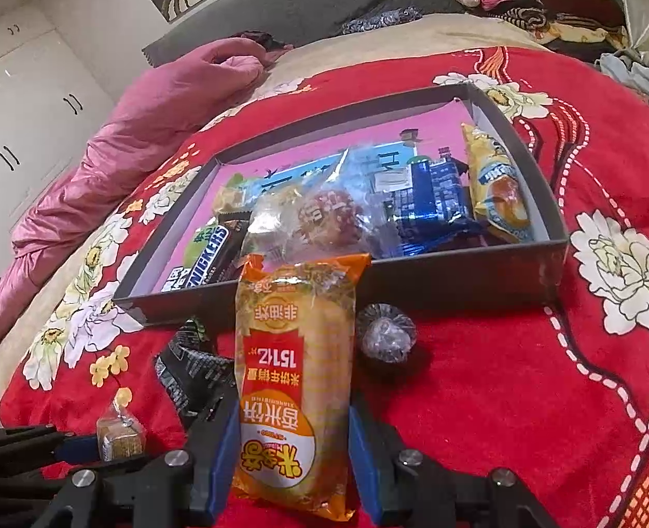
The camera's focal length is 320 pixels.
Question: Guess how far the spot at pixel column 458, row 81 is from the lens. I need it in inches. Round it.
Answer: 14 inches

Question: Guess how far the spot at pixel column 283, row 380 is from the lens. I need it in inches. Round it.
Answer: 4 inches

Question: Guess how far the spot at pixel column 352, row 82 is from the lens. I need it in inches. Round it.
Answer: 19 inches

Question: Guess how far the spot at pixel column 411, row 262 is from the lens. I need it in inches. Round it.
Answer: 5 inches

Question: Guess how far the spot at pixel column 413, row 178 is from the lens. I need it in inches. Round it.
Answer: 7 inches

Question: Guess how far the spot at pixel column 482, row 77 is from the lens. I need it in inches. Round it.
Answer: 14 inches

